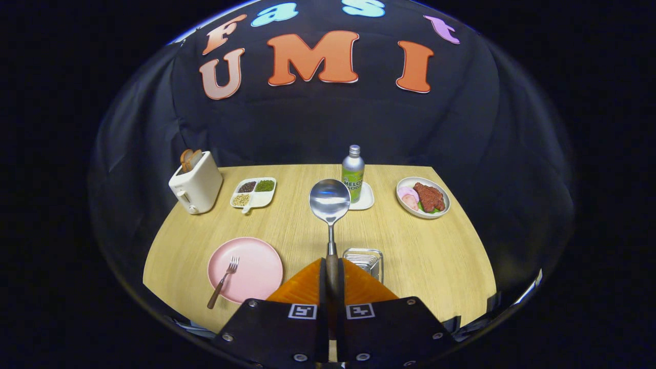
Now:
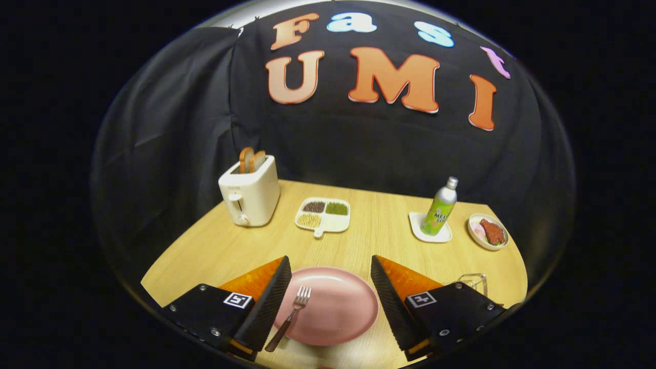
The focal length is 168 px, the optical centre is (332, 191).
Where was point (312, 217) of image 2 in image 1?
[243, 197]
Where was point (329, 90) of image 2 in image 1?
[253, 81]
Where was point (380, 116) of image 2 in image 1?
[301, 95]
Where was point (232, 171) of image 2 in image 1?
[178, 172]
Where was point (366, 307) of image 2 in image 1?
[274, 267]
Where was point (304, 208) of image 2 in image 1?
[239, 190]
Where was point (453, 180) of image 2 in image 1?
[354, 148]
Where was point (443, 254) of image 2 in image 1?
[360, 222]
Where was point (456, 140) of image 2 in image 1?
[383, 106]
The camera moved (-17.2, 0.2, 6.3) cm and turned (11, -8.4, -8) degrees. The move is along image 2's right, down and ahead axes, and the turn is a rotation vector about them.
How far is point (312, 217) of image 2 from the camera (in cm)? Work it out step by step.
Match in image 1: (243, 197)
Lens distortion: too large to triangulate
Depth ≈ 48.8 cm
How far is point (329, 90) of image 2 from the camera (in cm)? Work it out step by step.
Match in image 1: (253, 81)
Lens distortion: too large to triangulate
Depth ≈ 55.7 cm
